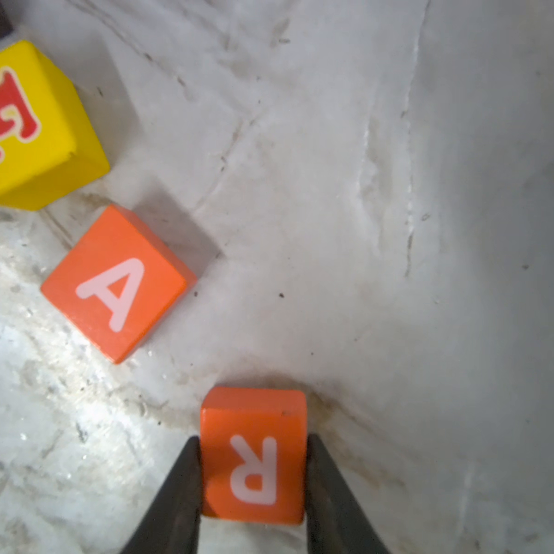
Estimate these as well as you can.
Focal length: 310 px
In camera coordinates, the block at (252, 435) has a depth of 84 mm.
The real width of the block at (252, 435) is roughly 28 mm.
